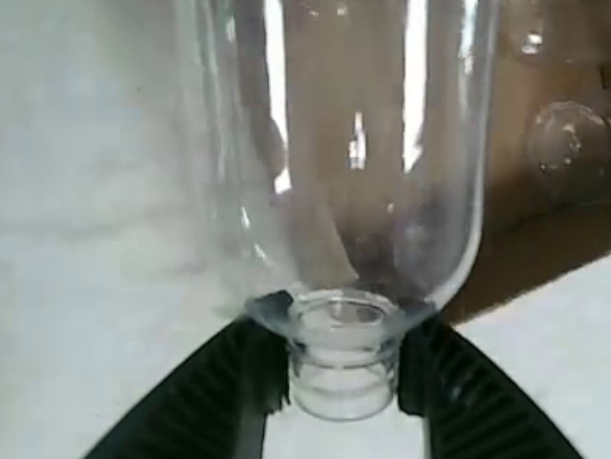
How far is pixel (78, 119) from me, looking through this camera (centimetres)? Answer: 24.0
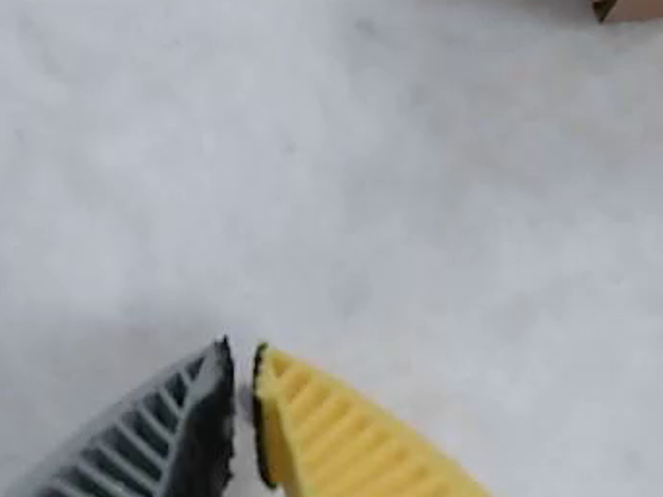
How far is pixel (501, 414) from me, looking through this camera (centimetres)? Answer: 15.0
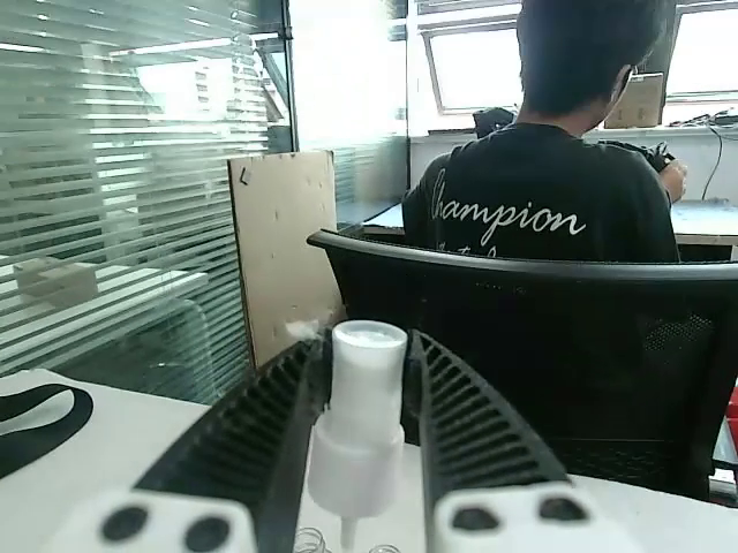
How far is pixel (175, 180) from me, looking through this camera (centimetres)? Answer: 128.3
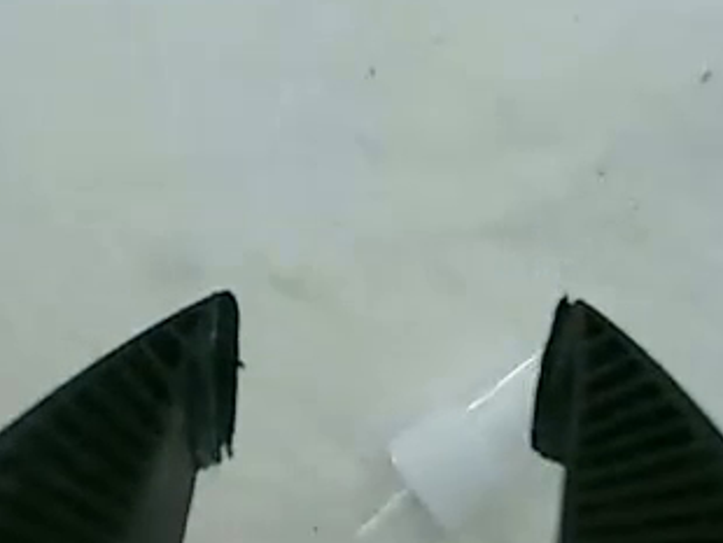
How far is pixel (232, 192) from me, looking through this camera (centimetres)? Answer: 28.7
